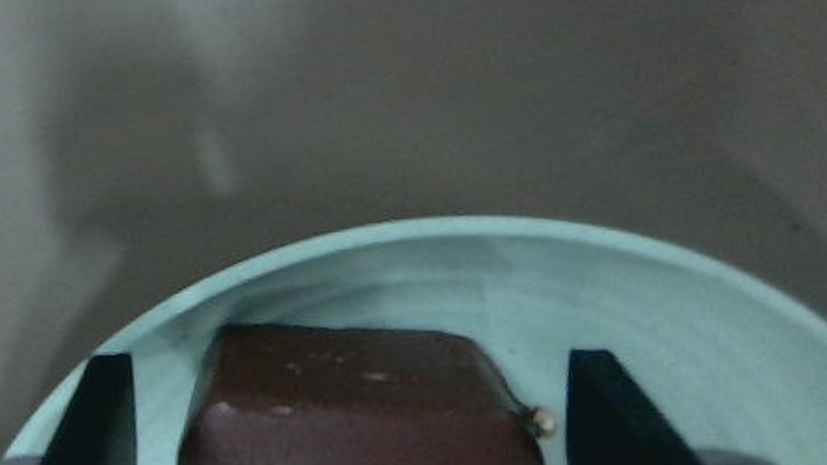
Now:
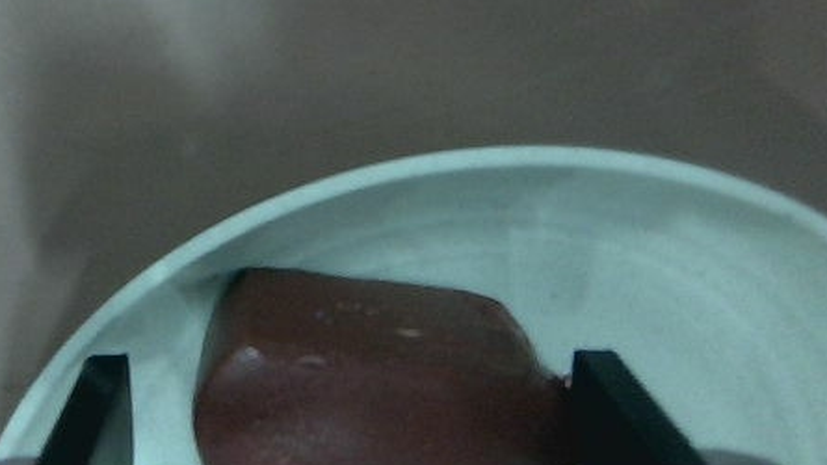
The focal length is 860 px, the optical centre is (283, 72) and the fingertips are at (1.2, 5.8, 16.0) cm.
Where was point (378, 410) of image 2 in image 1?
[344, 455]
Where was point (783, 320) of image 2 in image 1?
[737, 375]
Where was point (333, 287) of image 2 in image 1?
[306, 339]
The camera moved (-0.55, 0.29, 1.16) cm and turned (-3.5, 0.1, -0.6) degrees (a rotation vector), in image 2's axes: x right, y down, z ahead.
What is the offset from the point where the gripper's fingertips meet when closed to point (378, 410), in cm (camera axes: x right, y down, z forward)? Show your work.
In image 1: (344, 455)
Lens distortion: small
Corrected for the turn = (344, 455) rotated by (3.5, -0.1, 0.6) degrees = (337, 394)
Disparity in x = 337 - 378 = -41 px
Pixels from centre = 337 - 283 = 54 px
Depth = (focal length * move right - pixels from centre * move ahead) / disparity = (860 * (-0.55) - 54 * 1.16) / (-41) = (-473 - 62.64) / (-41) = -535.64 / (-41) = 13.1 cm
Right of the camera = (x - centre x) * depth / focal length = (378 - 283) * 13.1 / 860 = 1.4 cm
Down from the camera = (y - centre y) * depth / focal length = (410 - 72) * 13.1 / 860 = 5.1 cm
From the fingertips = (right, down, depth) - fingertips = (1.4, 5.1, 13.1) - (1.2, 5.8, 16.0) = (0.2, -0.7, -2.9) cm
Between the fingers? maybe
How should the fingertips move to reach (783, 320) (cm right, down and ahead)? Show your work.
In image 1: (737, 375)
Lens distortion: small
Corrected for the turn = (737, 375) rotated by (3.5, -0.1, 0.6) degrees = (723, 321)
Disparity in x = 723 - 783 = -60 px
Pixels from centre = 723 - 283 = 440 px
Depth = (focal length * move right - pixels from centre * move ahead) / disparity = (860 * (-0.55) - 440 * 1.16) / (-60) = (-473 - 510.4) / (-60) = -983.4 / (-60) = 16.4 cm
Right of the camera = (x - centre x) * depth / focal length = (783 - 283) * 16.4 / 860 = 9.5 cm
Down from the camera = (y - centre y) * depth / focal length = (320 - 72) * 16.4 / 860 = 4.7 cm
From the fingertips = (right, down, depth) - fingertips = (9.5, 4.7, 16.4) - (1.2, 5.8, 16.0) = (8.3, -1.1, 0.4) cm
Between the fingers? no
